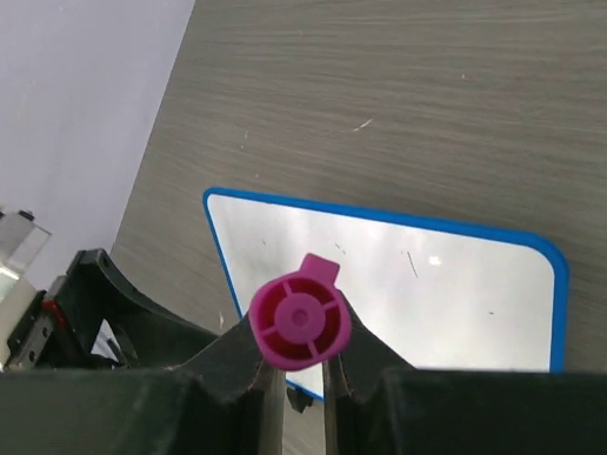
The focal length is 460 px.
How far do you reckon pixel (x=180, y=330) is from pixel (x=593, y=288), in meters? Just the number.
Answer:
0.303
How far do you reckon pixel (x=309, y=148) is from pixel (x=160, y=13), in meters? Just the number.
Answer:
0.442
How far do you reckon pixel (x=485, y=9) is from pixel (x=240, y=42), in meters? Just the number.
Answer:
0.353
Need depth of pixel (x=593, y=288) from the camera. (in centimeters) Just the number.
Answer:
32.8
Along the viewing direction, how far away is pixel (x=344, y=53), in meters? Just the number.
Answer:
0.531
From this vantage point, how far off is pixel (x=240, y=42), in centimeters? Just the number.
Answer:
66.1
